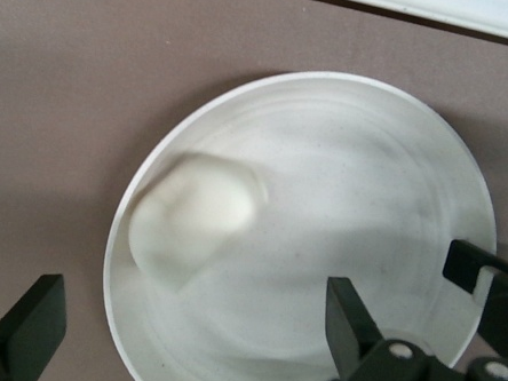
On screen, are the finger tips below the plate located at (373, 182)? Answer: Yes.
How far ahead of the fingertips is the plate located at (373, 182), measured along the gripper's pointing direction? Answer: The along-axis distance from the fingertips to the plate located at (373, 182) works out to 75 millimetres.
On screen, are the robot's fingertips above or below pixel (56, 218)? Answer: In the camera image, the robot's fingertips are below pixel (56, 218).
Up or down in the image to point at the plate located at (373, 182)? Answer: To be aimed dead at the plate located at (373, 182), I should move in my camera view up.
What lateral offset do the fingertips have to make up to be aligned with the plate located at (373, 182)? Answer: The lateral move that lines the hand up with the plate located at (373, 182) is 90 millimetres right.
